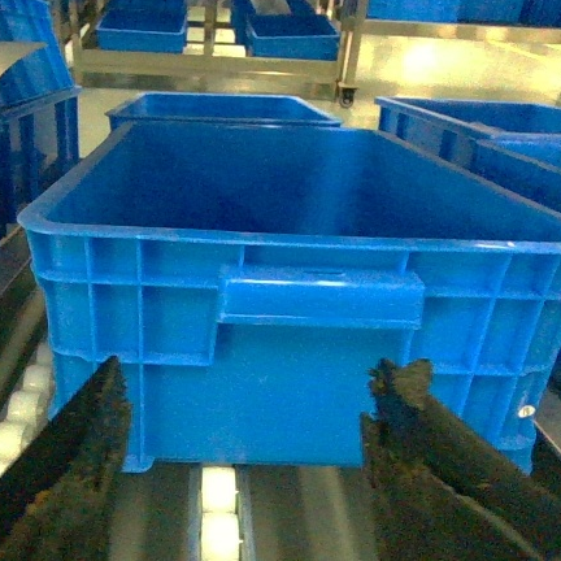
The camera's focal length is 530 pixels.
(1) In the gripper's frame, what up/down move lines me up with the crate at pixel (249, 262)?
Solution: 66 mm down.
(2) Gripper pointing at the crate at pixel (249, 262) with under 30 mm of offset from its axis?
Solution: No
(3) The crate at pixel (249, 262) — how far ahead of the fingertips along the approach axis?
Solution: Approximately 155 mm.
